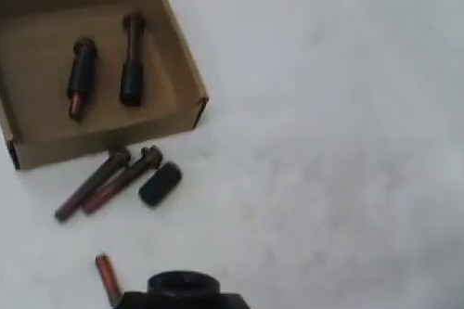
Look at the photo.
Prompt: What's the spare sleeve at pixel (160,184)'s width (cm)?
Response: Roughly 1.8 centimeters.

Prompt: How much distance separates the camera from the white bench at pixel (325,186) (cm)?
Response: It's about 39.0 centimeters away.

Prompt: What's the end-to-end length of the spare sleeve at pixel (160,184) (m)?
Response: 0.039 meters.

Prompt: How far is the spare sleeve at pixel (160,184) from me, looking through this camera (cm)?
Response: It's 34.9 centimeters away.

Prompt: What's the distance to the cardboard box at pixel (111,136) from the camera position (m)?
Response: About 0.350 meters from the camera.

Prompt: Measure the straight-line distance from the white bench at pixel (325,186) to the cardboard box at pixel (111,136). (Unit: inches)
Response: They're about 7.2 inches apart.

